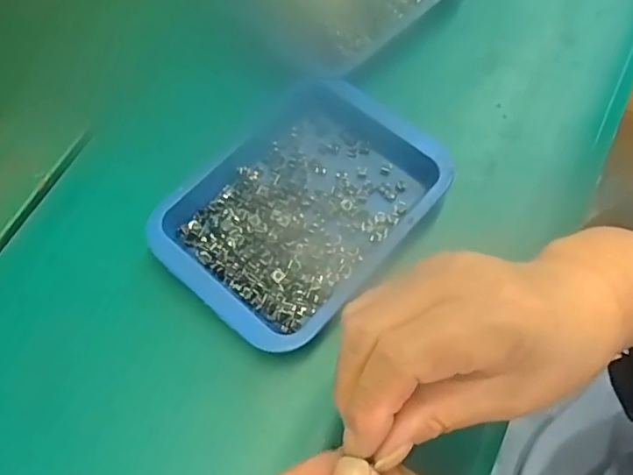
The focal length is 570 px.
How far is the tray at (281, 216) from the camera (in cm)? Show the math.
Opposite edges: (387, 109), (206, 304)
Real size ~ 15.7 cm
Apparent size = sqrt((387 - 206)**2 + (304 - 109)**2) = 266 px
Depth = focal length * real size / apparent size = 570 * 15.7 / 266 = 33.6 cm
